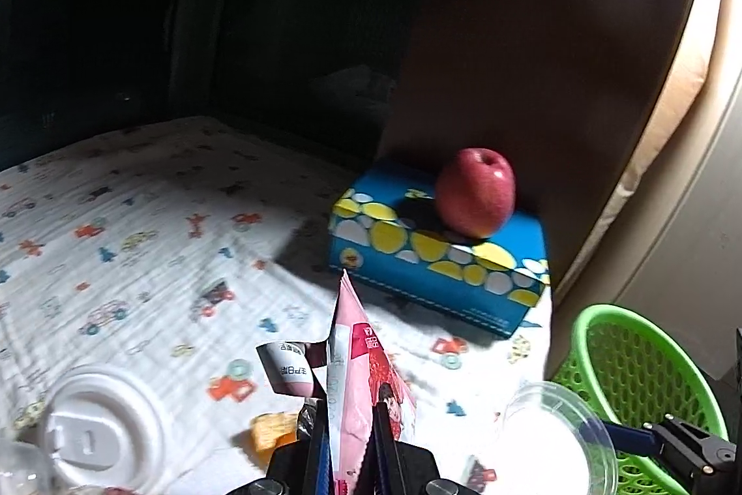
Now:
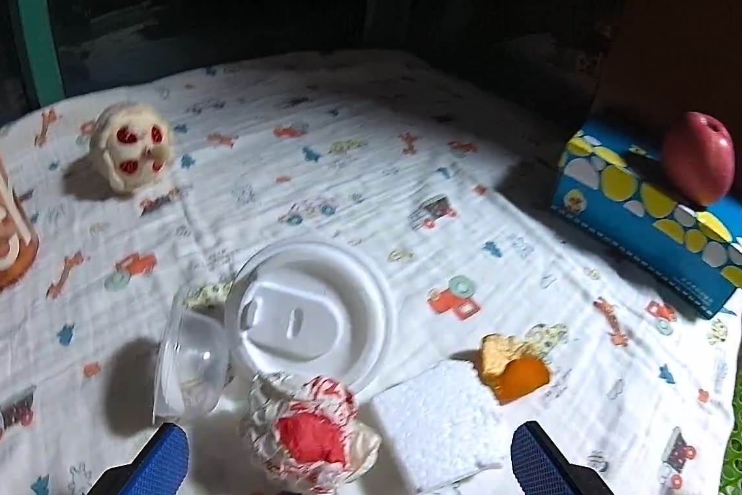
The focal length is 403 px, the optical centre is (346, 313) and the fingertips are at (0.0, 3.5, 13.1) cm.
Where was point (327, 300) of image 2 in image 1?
[108, 421]
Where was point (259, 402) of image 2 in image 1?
out of view
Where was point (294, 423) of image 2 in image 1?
out of view
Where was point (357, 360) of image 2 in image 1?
[141, 464]
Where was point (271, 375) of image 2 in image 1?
[76, 490]
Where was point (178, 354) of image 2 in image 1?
[12, 477]
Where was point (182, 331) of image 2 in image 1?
[12, 456]
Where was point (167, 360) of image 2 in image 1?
[3, 485]
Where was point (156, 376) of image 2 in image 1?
out of view
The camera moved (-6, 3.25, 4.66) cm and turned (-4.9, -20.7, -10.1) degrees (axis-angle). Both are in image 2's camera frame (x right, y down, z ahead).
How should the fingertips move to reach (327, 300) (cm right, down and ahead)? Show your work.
Match in image 1: (108, 421)
Lens distortion: too large to triangulate
Depth ≈ 20.6 cm
Right of the camera = (x − centre x) × depth / focal length = (327 − 346) × 20.6 / 403 = -1.0 cm
Down from the camera = (y − centre y) × depth / focal length = (300 − 313) × 20.6 / 403 = -0.7 cm
From the fingertips = (right, down, depth) − fingertips = (-1.0, -0.7, 20.6) − (0.0, 3.5, 13.1) = (-1.0, -4.2, 7.5) cm
Would closing now pinch that exact spot? no
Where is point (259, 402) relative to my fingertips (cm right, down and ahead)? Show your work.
Match in image 1: out of view, so can't triangulate
Depth ≈ 17.4 cm
Right of the camera ≈ -3.9 cm
Down from the camera ≈ 4.0 cm
From the fingertips = (right, down, depth) − fingertips = (-3.9, 4.0, 17.4) − (0.0, 3.5, 13.1) = (-3.9, 0.5, 4.3) cm
Would closing now pinch that exact spot? no
